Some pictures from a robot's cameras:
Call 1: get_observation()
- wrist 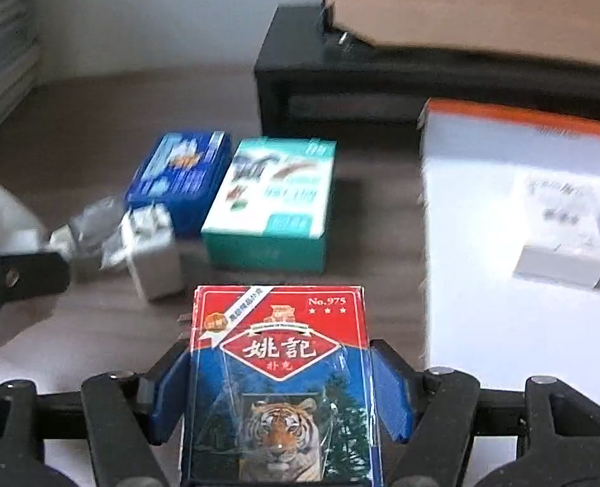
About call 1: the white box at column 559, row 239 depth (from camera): 10.0 inches
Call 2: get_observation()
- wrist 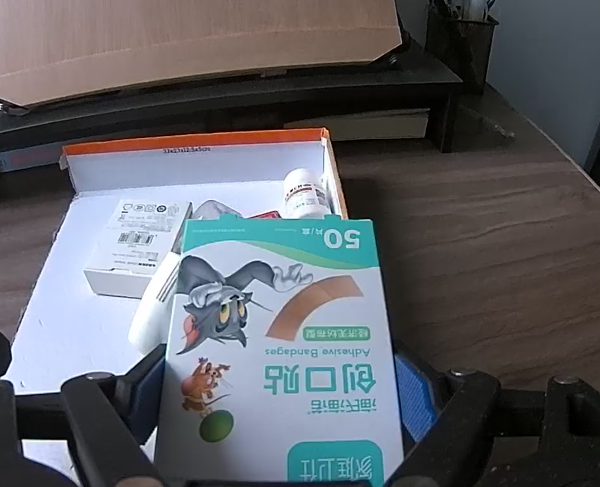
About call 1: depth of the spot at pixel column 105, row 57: 21.4 inches
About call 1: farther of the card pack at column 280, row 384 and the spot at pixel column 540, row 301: the spot at pixel column 540, row 301
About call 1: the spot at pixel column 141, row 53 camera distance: 21.3 inches
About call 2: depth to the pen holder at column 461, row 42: 20.2 inches
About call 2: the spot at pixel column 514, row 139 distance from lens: 18.5 inches
